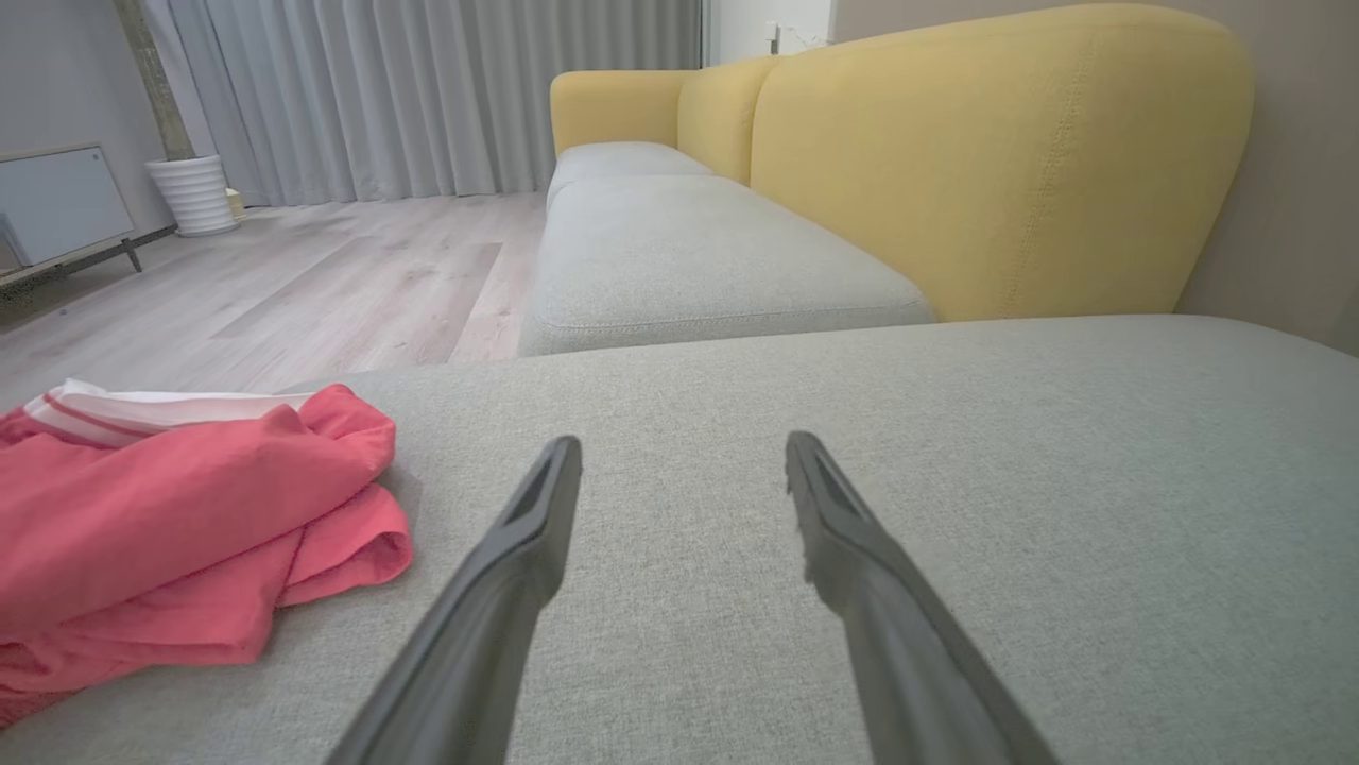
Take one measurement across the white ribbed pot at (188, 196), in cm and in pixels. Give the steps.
Real size ≈ 29.3 cm
Opposite edges: (167, 203), (227, 184)
Size in the image = sqrt((227 - 167)^2 + (203 - 184)^2) = 63 px
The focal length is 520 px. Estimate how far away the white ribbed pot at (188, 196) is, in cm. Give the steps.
Depth = focal length * real size / size in the image = 520 * 29.3 / 63 = 241.8 cm
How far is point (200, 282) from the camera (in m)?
1.907
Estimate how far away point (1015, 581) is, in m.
0.233
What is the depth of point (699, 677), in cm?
20.1
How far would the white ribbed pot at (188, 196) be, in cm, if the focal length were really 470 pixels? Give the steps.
Depth = focal length * real size / size in the image = 470 * 29.3 / 63 = 218.6 cm
